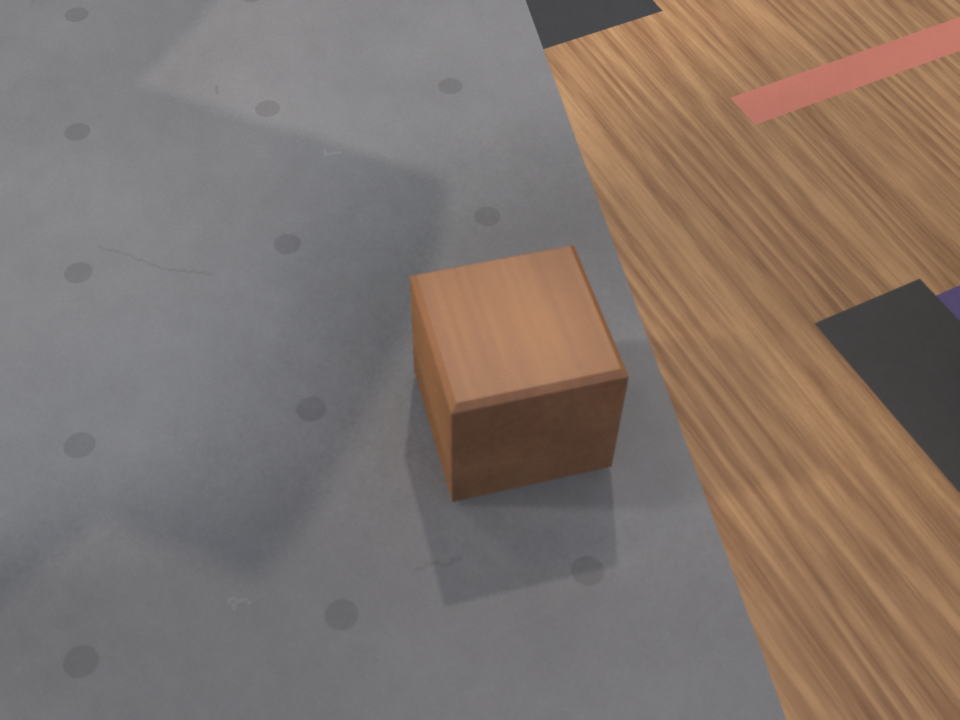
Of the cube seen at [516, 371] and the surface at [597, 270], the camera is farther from the surface at [597, 270].
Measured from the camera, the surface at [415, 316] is 248mm away.
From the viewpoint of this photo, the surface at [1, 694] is 226mm away.
